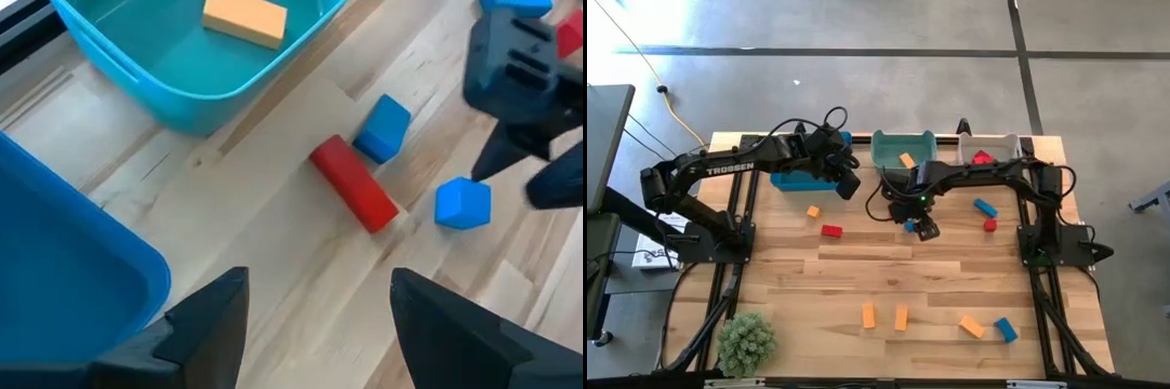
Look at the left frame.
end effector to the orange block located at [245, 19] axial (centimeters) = 22
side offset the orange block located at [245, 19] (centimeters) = left 5
